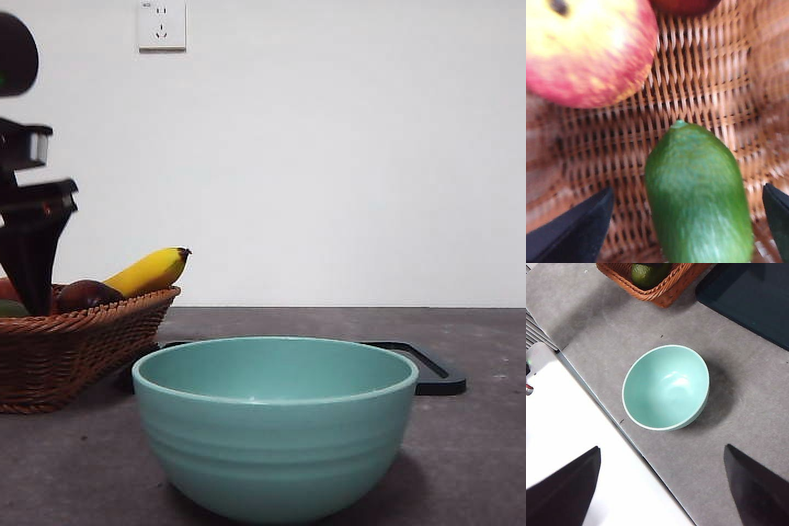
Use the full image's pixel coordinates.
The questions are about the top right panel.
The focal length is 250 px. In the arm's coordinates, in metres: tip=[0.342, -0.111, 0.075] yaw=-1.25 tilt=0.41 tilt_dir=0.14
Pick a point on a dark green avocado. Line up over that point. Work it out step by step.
Dark green avocado: at (699, 198)
Going straight down, the gripper lands at: (691, 192)
Offset right in the image: about 0.003 m
Offset up in the image: about -0.001 m
Image right, in the arm's axes = (cos(yaw), sin(yaw)) = (cos(-1.25), sin(-1.25)) = (0.315, -0.949)
Image up, in the arm's axes = (-sin(yaw), cos(yaw)) = (0.949, 0.315)
Move = offset right * image right + offset up * image up = 0.003 * (0.315, -0.949) + (-0.001) * (0.949, 0.315) = (0.000, -0.003) m
Goal = tip + move = (0.342, -0.111) + (0.000, -0.003) = (0.342, -0.114) m
Distance to move = sqrt(0.000^2 + (-0.003)^2) = 0.003 m
Already lined up (within 0.02 m)? 0.003 < 0.02, so yes
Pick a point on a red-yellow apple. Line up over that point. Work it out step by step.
Red-yellow apple: at (581, 49)
Going straight down, the gripper lands at: (691, 192)
Offset right in the image: about -0.044 m
Offset up in the image: about 0.061 m
Image right, in the arm's axes = (cos(yaw), sin(yaw)) = (cos(-1.25), sin(-1.25)) = (0.315, -0.949)
Image up, in the arm's axes = (-sin(yaw), cos(yaw)) = (0.949, 0.315)
Move = offset right * image right + offset up * image up = -0.044 * (0.315, -0.949) + 0.061 * (0.949, 0.315) = (0.044, 0.061) m
Goal = tip + move = (0.342, -0.111) + (0.044, 0.061) = (0.386, -0.050) m
Distance to move = sqrt(0.044^2 + 0.061^2) = 0.075 m
Already lined up (within 0.02 m)? 0.075 >= 0.02, so no
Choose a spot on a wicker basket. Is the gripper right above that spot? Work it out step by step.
Wicker basket: at (740, 93)
Going straight down, the gripper lands at: (691, 192)
Offset right in the image: about 0.037 m
Offset up in the image: about 0.057 m
Image right, in the arm's axes = (cos(yaw), sin(yaw)) = (cos(-1.25), sin(-1.25)) = (0.315, -0.949)
Image up, in the arm's axes = (-sin(yaw), cos(yaw)) = (0.949, 0.315)
Move = offset right * image right + offset up * image up = 0.037 * (0.315, -0.949) + 0.057 * (0.949, 0.315) = (0.066, -0.017) m
Goal = tip + move = (0.342, -0.111) + (0.066, -0.017) = (0.408, -0.128) m
Distance to move = sqrt(0.066^2 + (-0.017)^2) = 0.068 m
Lined up (within 0.02 m)? 0.068 >= 0.02, so no
